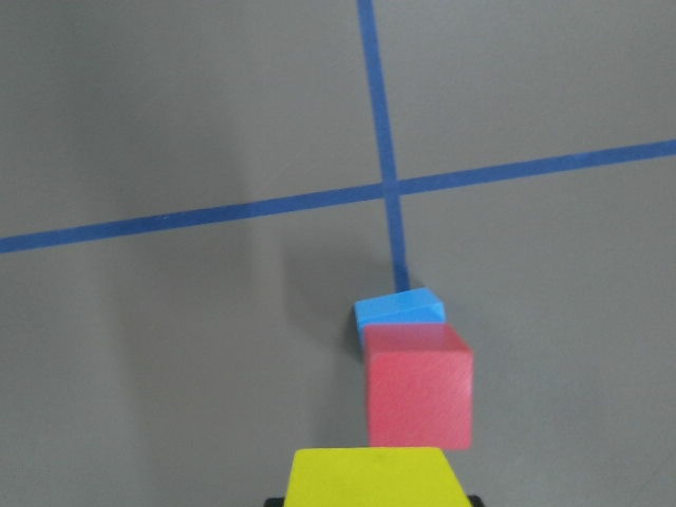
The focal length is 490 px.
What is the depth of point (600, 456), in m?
0.35
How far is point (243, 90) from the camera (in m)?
0.31
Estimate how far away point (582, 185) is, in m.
0.33
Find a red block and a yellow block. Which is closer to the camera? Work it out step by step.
Red block: at (417, 386), depth ≈ 24.0 cm
Yellow block: at (369, 476), depth ≈ 14.2 cm
Compare the depths: 14.2 < 24.0
Answer: yellow block
